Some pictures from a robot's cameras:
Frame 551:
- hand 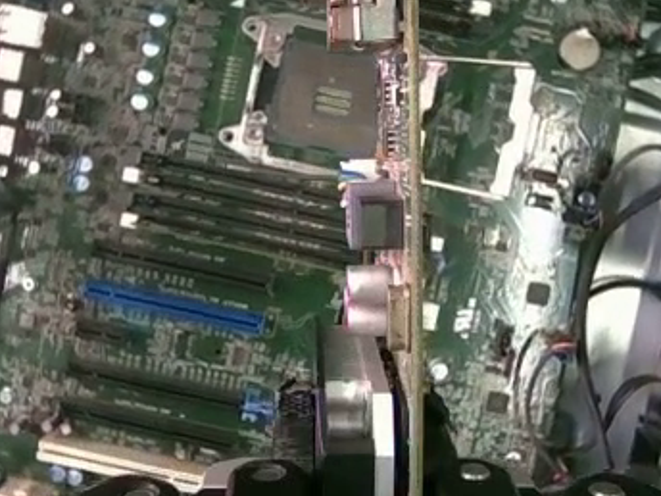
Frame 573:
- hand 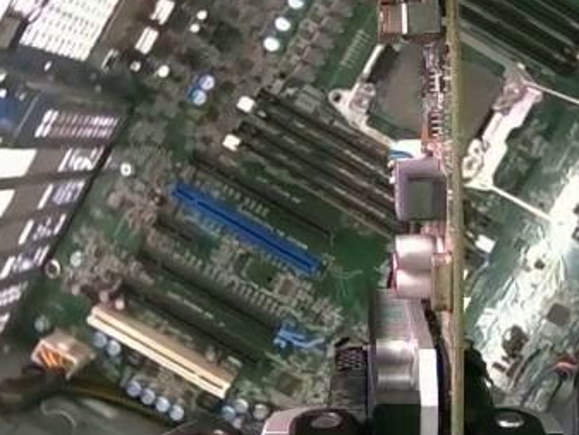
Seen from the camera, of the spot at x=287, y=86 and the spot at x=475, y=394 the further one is the spot at x=287, y=86.
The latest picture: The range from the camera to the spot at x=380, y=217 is 37.3 centimetres.
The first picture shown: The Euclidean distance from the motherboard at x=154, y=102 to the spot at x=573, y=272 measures 22.4 centimetres.
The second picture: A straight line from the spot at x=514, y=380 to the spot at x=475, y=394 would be 27.7 centimetres long.
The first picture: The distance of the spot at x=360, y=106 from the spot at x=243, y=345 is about 13.2 centimetres.
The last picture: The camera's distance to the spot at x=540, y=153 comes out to 35.9 centimetres.
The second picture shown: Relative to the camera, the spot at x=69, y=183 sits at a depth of 36.6 centimetres.
